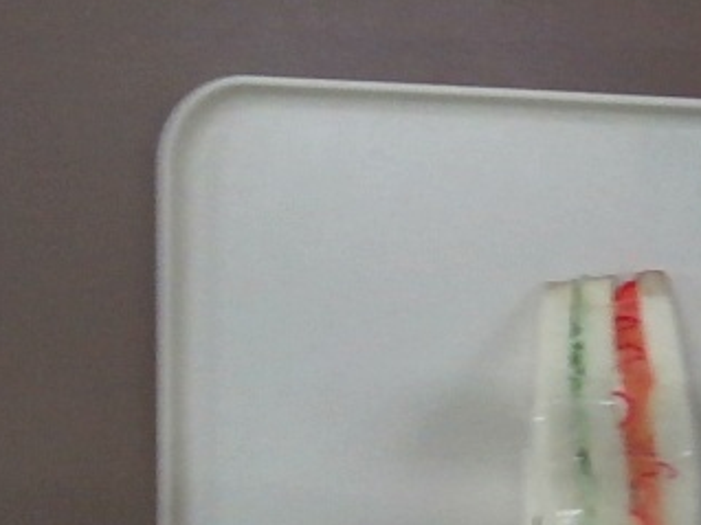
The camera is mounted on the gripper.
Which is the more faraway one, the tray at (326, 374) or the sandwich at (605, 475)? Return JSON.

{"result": "tray"}

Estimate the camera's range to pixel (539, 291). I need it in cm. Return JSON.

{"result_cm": 32.3}

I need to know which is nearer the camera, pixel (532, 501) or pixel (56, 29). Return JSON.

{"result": "pixel (532, 501)"}

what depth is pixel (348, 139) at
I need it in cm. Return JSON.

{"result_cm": 33.6}

